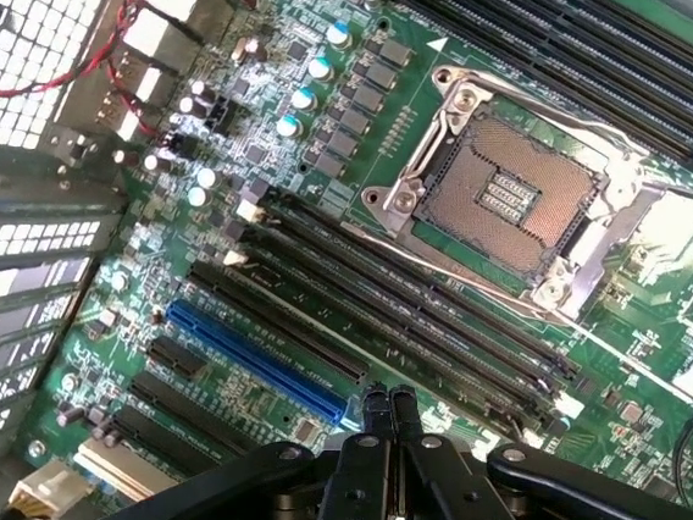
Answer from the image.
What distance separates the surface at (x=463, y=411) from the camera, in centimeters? 17.4 cm
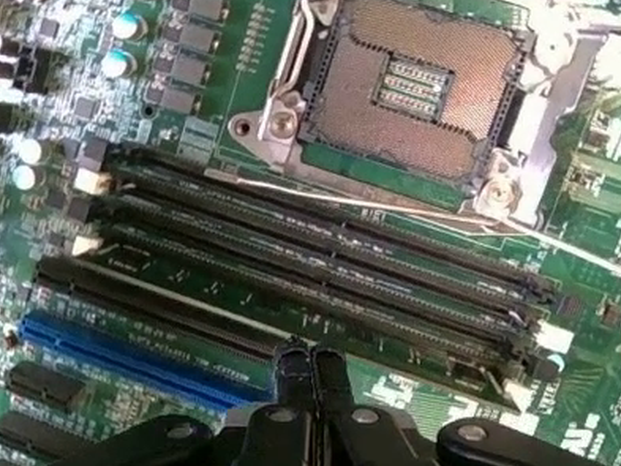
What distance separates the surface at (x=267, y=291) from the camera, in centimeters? 19.8 cm
